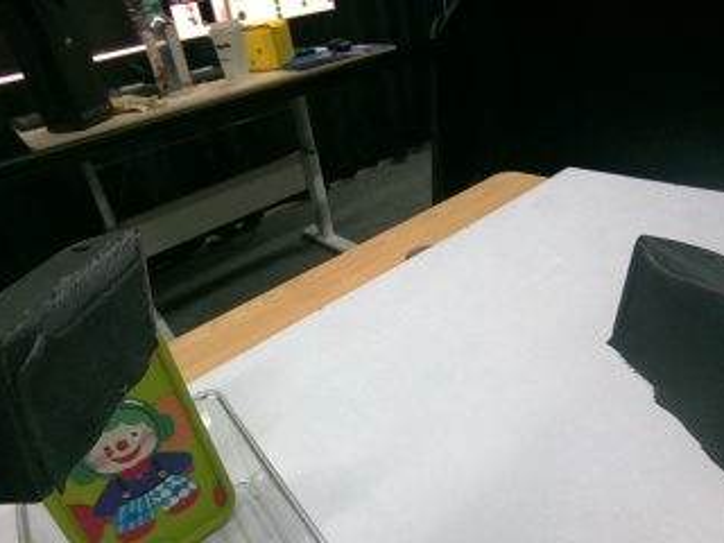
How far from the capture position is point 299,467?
299 mm

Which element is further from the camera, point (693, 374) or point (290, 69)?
point (290, 69)

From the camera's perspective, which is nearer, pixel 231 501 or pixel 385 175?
pixel 231 501

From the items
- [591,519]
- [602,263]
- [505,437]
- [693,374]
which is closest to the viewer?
[693,374]

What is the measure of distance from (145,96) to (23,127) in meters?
0.30

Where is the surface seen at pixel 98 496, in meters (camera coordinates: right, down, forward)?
(-0.124, 0.106, 0.226)

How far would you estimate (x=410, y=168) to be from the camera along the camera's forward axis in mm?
2664

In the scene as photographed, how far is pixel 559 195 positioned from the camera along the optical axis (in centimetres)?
56.4

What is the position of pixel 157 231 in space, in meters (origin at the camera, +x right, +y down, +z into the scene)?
(-0.708, -0.137, 1.675)

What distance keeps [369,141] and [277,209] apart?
61.3 cm

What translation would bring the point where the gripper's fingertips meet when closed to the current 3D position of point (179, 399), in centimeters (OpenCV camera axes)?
(-9.1, 6.7, 13.0)

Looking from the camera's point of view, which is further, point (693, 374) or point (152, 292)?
point (152, 292)

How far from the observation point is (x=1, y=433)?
6.0 cm

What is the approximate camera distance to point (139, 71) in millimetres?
1537

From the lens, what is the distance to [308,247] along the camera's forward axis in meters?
2.05

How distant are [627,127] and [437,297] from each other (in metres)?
0.85

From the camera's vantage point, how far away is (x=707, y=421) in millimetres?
74

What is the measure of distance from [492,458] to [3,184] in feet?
3.11

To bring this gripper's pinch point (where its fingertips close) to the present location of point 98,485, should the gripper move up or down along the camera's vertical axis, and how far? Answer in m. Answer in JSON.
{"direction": "down", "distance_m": 0.105}

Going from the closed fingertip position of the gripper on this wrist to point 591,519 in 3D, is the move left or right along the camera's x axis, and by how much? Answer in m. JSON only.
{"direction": "right", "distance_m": 0.113}

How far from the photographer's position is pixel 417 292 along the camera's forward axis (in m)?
0.44

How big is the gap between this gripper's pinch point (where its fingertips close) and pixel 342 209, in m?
2.22

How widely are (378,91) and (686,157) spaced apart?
179.5 cm

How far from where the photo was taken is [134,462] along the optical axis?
0.23 meters

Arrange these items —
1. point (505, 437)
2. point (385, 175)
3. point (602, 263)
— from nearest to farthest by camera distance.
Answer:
point (505, 437) < point (602, 263) < point (385, 175)

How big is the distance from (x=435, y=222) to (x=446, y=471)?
369 mm

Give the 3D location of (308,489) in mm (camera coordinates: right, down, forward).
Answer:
(-31, 127, 285)
